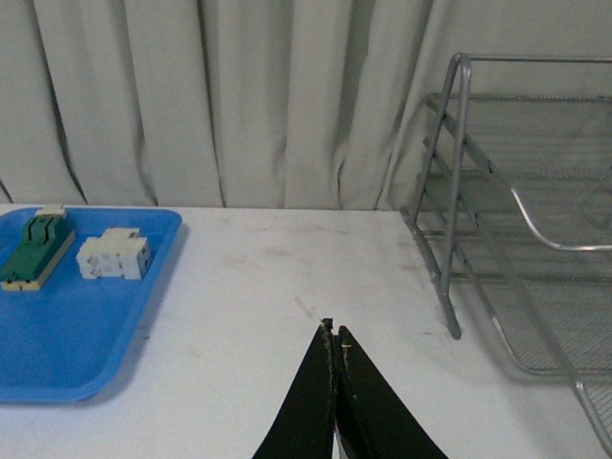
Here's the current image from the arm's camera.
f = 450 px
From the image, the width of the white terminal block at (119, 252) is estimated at 8.4 cm.
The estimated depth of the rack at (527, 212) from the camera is 34.7 cm.
